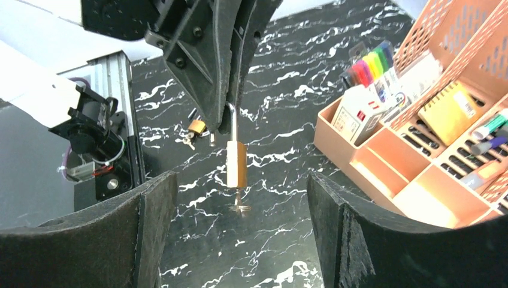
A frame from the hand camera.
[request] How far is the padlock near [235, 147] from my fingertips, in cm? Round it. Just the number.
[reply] 3
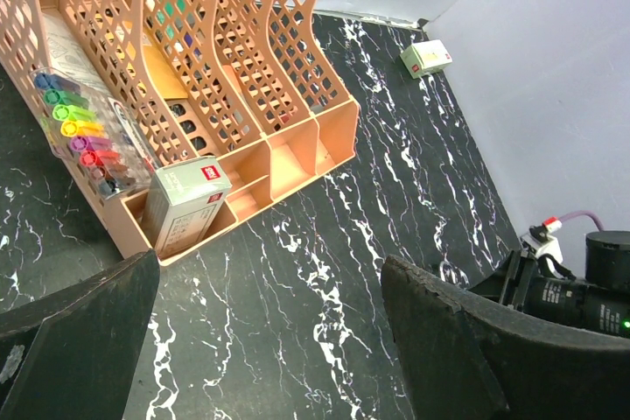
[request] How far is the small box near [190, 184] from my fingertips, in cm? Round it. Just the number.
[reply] 16
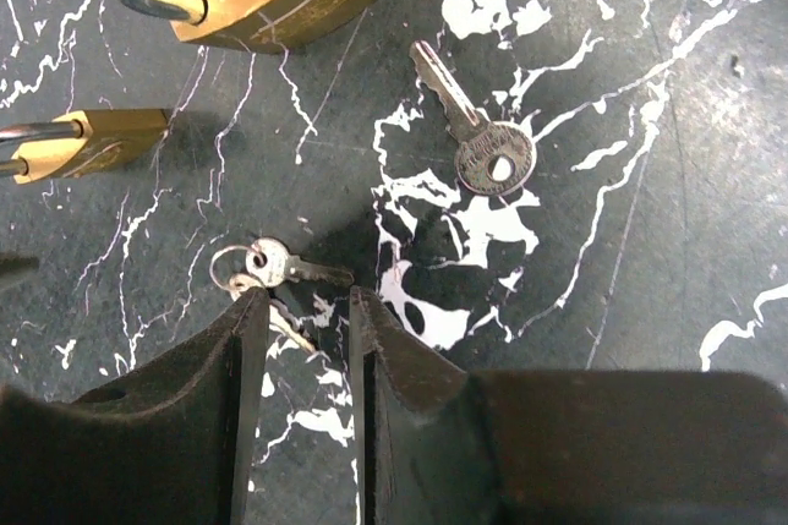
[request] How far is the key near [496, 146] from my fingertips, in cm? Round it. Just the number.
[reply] 7
